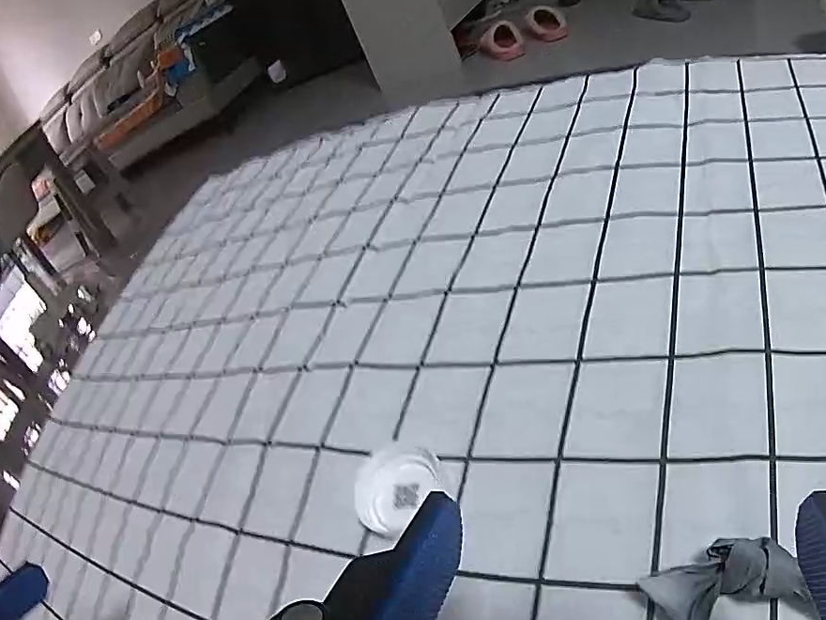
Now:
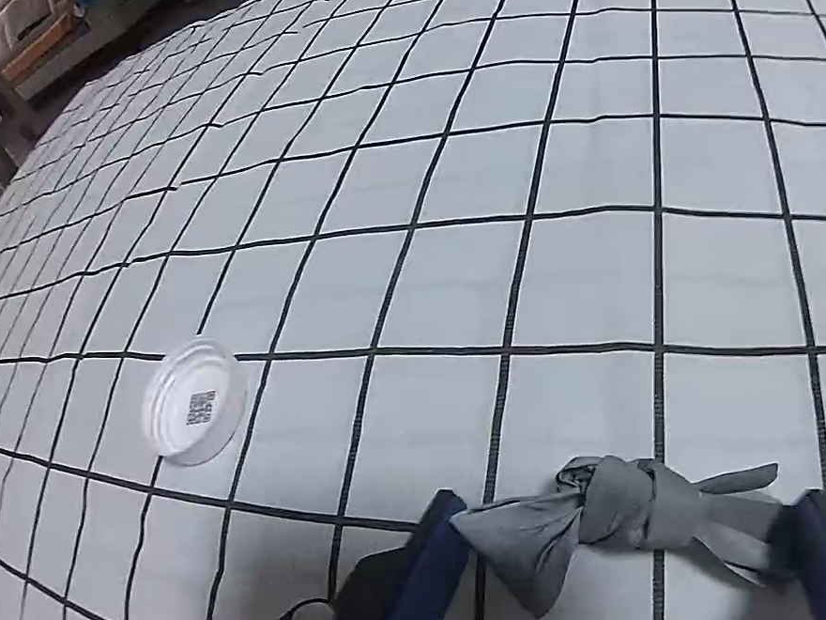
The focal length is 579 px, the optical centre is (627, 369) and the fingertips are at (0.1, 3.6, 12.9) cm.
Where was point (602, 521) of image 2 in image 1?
[736, 581]
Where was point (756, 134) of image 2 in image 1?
out of view
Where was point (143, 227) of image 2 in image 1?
[317, 336]
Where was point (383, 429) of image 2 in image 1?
[571, 517]
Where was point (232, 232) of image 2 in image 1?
[414, 352]
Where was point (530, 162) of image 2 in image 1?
[667, 310]
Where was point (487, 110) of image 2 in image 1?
[626, 260]
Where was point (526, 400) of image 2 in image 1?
[679, 497]
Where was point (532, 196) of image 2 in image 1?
[672, 340]
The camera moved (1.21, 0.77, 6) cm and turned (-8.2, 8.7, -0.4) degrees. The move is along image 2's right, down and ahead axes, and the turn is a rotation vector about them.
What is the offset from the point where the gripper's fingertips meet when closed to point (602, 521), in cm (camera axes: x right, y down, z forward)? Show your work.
In image 1: (736, 581)
Lens distortion: too large to triangulate
Depth: about 11.2 cm
Right of the camera = (x - centre x) * depth / focal length = (602 - 627) * 11.2 / 579 = -0.5 cm
Down from the camera = (y - centre y) * depth / focal length = (521 - 369) * 11.2 / 579 = 2.9 cm
From the fingertips = (right, down, depth) - fingertips = (-0.5, 2.9, 11.2) - (0.1, 3.6, 12.9) = (-0.6, -0.7, -1.7) cm
Between the fingers? maybe
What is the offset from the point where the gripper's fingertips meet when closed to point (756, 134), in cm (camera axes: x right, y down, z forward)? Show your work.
In image 1: out of view, so can't triangulate
Depth: about 18.0 cm
Right of the camera: about 4.3 cm
Down from the camera: about -7.9 cm
From the fingertips = (right, down, depth) - fingertips = (4.3, -7.9, 18.0) - (0.1, 3.6, 12.9) = (4.2, -11.5, 5.1) cm
Between the fingers? no
